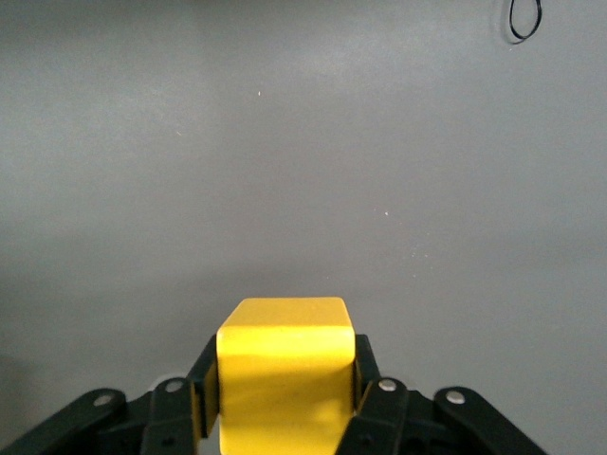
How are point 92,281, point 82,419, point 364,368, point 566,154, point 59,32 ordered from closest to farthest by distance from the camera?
point 82,419, point 364,368, point 59,32, point 566,154, point 92,281

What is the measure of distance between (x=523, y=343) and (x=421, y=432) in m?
0.56

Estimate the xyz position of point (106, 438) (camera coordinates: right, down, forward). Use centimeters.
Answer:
(-5.6, 5.9, 10.2)

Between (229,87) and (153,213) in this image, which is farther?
(153,213)

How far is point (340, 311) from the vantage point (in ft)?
0.52

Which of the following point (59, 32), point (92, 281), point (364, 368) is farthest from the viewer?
point (92, 281)

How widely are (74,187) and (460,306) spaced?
1.912ft

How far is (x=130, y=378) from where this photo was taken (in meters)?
0.58

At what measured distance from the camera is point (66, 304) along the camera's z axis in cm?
54.9

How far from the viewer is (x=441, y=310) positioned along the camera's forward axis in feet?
1.80

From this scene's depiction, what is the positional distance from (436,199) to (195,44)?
1.245 feet

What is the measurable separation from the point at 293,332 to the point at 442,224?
0.43m

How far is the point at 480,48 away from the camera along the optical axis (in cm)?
46.5

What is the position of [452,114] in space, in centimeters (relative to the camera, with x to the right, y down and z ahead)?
(19.5, -15.2, 48.4)

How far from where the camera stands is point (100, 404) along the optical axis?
0.10 metres

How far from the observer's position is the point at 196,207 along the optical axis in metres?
0.51

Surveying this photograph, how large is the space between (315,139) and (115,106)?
0.881 feet

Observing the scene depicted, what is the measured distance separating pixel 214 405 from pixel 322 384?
0.138 feet

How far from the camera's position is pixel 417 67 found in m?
0.47

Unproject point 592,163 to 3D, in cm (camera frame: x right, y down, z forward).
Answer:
(39.3, -9.0, 49.9)

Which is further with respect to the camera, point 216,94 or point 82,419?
point 216,94

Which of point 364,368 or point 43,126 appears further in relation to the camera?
point 43,126

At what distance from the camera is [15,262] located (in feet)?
1.75
